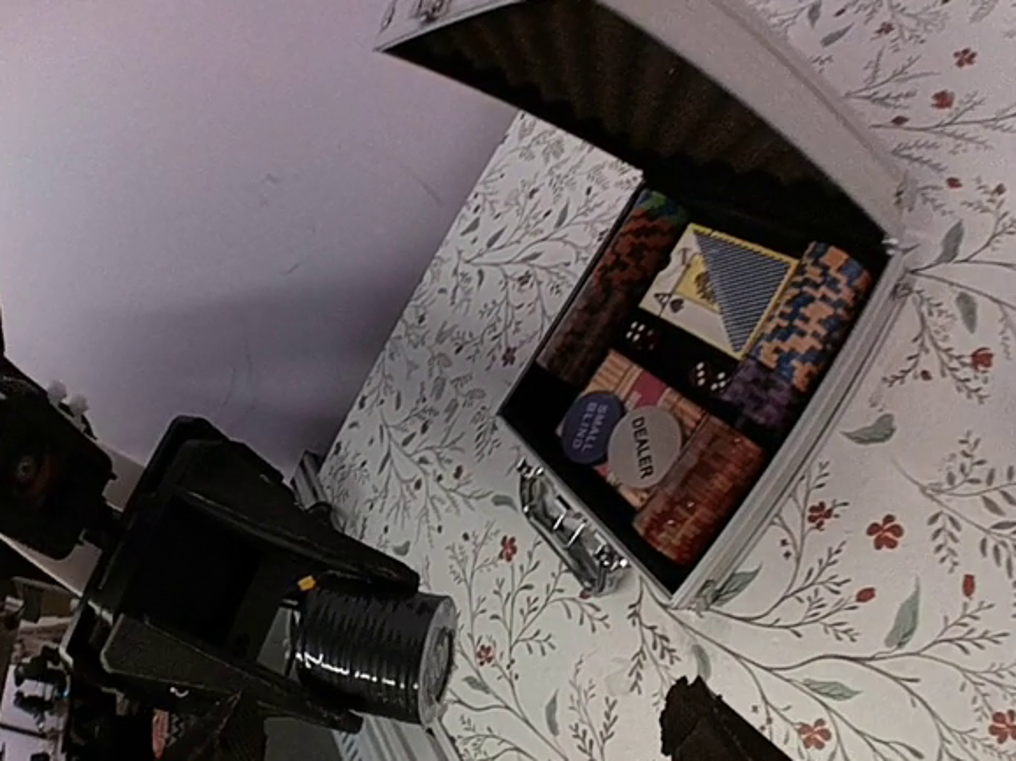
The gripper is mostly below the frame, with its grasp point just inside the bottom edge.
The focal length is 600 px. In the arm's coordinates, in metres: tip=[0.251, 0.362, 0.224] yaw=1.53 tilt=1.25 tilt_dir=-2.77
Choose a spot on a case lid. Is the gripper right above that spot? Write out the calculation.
Case lid: pixel (686, 88)
Where the gripper would land: (838, 709)
Error right in the image ≈ 0.072 m (measured parallel to the ground, though from here the point appears left of the landing spot)
Error up in the image ≈ 0.232 m
Image right, in the arm's axes = (cos(yaw), sin(yaw)) = (cos(1.53), sin(1.53)) = (0.041, 0.999)
Image up, in the arm's axes = (-sin(yaw), cos(yaw)) = (-0.999, 0.041)
Move = error right × image right + error up × image up = 0.072 × (0.041, 0.999) + 0.232 × (-0.999, 0.041) = (-0.229, 0.081) m
Target = tip + move = (0.251, 0.362) + (-0.229, 0.081) = (0.022, 0.443) m
Distance to move = √((-0.229)² + 0.081²) = 0.243 m
Lined up (within 0.02 m)? 0.243 ≥ 0.02, so no
